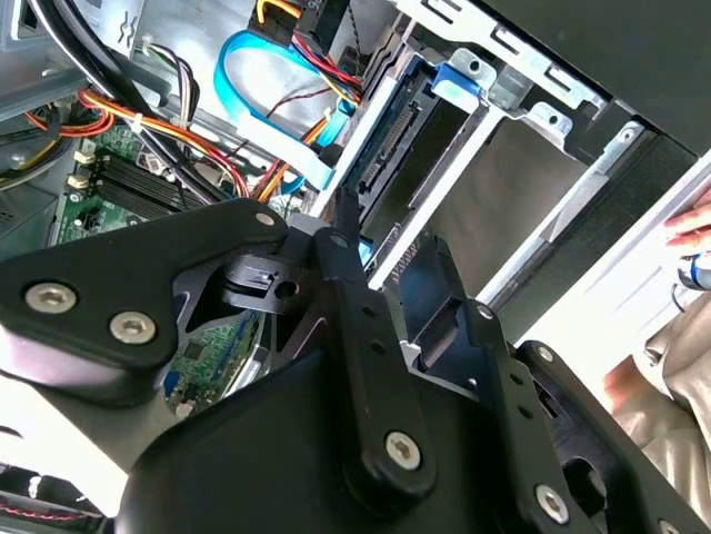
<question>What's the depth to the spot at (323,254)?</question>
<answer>0.107 metres.</answer>
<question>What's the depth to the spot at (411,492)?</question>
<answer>0.059 metres.</answer>
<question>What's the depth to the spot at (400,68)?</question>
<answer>0.166 metres.</answer>
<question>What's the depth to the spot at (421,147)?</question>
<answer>0.169 metres.</answer>
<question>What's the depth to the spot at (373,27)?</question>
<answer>0.270 metres.</answer>
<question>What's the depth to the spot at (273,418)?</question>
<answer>0.067 metres.</answer>
